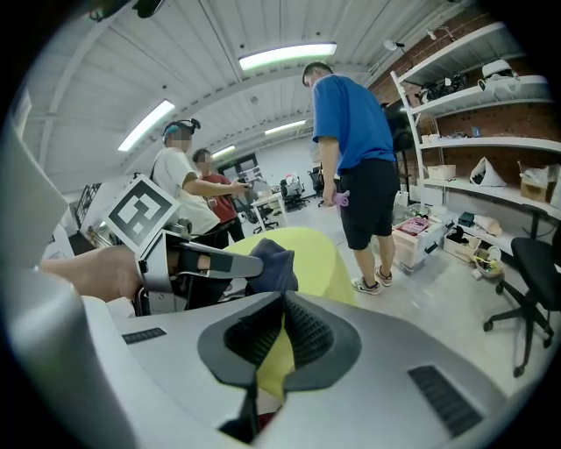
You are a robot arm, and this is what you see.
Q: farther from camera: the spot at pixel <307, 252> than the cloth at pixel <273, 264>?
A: Yes.
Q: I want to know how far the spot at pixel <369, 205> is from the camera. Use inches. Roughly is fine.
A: 24
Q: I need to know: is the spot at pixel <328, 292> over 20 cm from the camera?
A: Yes.
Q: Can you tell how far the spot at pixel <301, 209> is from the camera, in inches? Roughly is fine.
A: 173
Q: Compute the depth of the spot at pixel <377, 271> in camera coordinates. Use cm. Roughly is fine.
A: 101
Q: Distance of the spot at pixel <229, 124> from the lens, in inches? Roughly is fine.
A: 113
